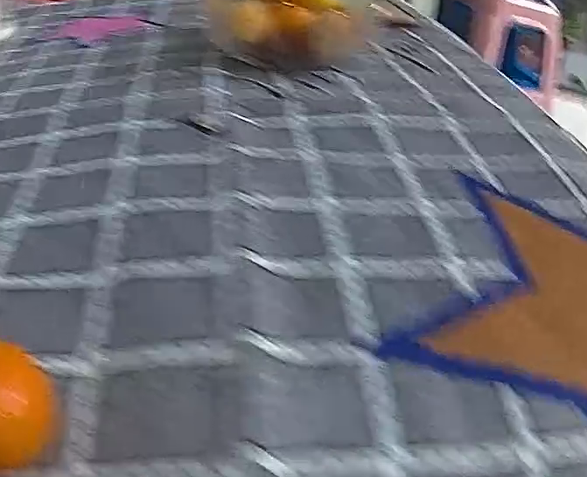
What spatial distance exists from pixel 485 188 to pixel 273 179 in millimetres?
99

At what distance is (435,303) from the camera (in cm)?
18.0

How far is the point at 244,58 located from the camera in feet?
1.14

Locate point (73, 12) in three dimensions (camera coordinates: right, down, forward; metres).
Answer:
(-0.207, -0.246, 0.494)

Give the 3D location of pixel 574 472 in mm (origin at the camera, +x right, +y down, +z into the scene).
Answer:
(84, 60, 132)

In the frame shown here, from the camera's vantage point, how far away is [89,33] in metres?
0.42

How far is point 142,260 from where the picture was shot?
184mm

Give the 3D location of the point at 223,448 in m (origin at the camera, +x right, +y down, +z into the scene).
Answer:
(-0.017, 0.053, 0.128)

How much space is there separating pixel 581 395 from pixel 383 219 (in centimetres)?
10.1

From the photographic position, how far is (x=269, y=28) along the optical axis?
33.1 centimetres

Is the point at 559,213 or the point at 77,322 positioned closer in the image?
the point at 77,322

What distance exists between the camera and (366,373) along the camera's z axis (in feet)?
0.50

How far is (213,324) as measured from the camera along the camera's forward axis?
16.2 centimetres

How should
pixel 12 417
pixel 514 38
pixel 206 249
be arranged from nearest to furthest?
1. pixel 12 417
2. pixel 206 249
3. pixel 514 38

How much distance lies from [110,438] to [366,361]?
7.7 centimetres

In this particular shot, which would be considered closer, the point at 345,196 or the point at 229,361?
the point at 229,361

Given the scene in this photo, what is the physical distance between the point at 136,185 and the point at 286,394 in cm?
12.1

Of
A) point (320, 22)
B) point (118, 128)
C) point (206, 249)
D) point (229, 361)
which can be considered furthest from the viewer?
point (320, 22)

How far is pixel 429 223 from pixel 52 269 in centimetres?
14.6

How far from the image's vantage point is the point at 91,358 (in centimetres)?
14.8

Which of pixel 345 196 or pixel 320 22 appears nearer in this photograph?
pixel 345 196

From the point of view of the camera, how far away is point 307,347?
15.9 centimetres

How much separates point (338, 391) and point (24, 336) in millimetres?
99
